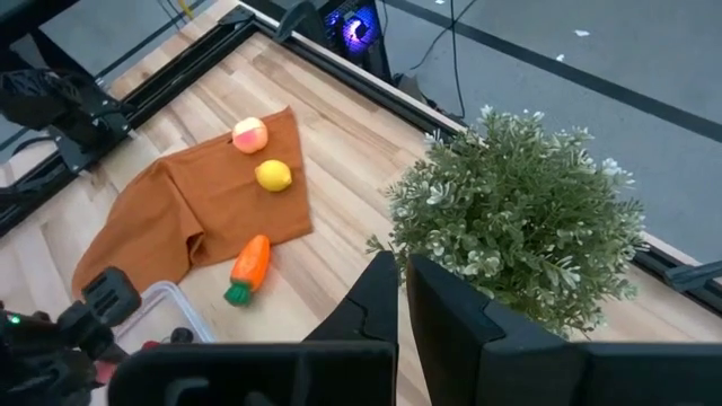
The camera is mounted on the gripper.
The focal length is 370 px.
Is the carrot at (245, 268) in excess of 790 mm from the lens? (Y/N) -> N
Which has the larger distance to the camera, the potted plant at (525, 220) or the spot at pixel (27, 288)? -> the spot at pixel (27, 288)
Need the closer of the spot at pixel (64, 138) and the lemon at (273, 175) to the camera. -> the lemon at (273, 175)
How much distance separates the camera from the red-yellow round fruit at (249, 134), in millimeters? -> ~546 mm
Depth estimate for the orange-brown cloth at (169, 220), please. Use millimeters. -> ~549 mm
Distance, the spot at pixel (432, 112) to the orange-brown cloth at (169, 220), in millimeters? -> ~418 mm
If you measured from the camera, would the spot at pixel (432, 112) or the spot at pixel (34, 60) be closer? -> the spot at pixel (432, 112)
